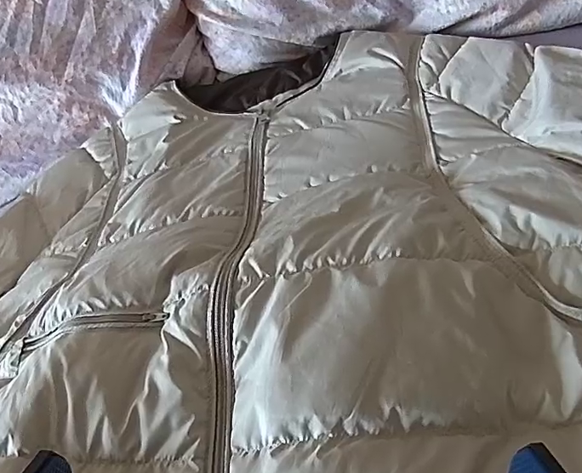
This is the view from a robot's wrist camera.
can see the cream quilted puffer jacket: yes
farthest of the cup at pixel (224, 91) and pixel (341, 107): no cup in this image
pixel (195, 358) depth value: 27 cm
depth at pixel (216, 105): 52 cm
